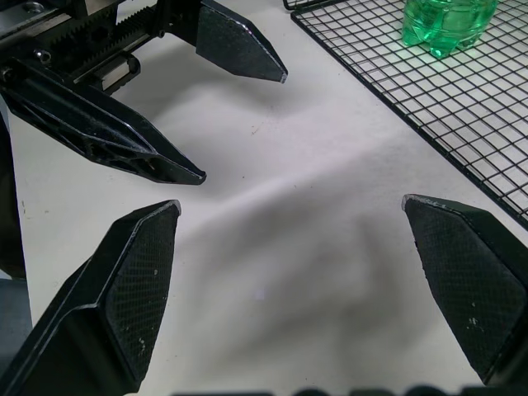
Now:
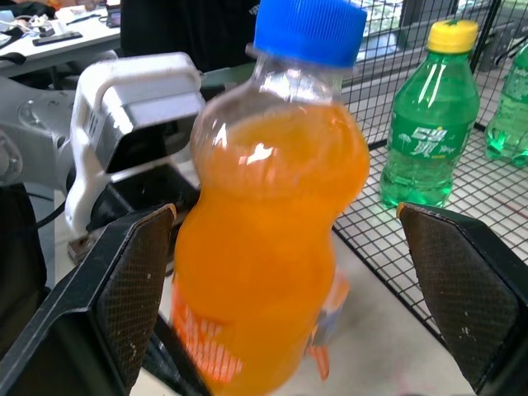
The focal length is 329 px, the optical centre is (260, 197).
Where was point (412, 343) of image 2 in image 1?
[434, 178]
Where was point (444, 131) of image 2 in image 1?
out of view
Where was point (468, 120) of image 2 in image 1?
out of view
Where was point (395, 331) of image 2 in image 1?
[415, 166]
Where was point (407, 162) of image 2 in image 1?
out of view
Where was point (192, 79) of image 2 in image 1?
out of view
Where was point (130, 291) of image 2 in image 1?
on the gripper
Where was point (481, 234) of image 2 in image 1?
on the gripper
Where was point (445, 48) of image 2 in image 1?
out of view
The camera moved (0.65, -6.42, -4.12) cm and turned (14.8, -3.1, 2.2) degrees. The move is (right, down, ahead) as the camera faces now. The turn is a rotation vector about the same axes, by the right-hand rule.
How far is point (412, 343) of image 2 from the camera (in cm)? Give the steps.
Match in image 1: (434, 178)
Lens distortion: small
Without the rotation = (434, 178) rotated by (-14.8, 3.1, -2.2) degrees = (461, 257)
Disparity in y = 257 − 343 = -86 px
Pixels from centre = 257 − 197 = 60 px
Depth = (focal length × move down − pixels from centre × move ahead) ÷ disparity = (329 × (-6.42) − 60 × (-4.12)) ÷ (-86) = (-2112.18 − (-247.2)) ÷ (-86) = -1864.98 ÷ (-86) = 21.7 cm
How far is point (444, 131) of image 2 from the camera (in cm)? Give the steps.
Match in image 1: out of view, so can't triangulate
Depth by eye ≈ 24.2 cm
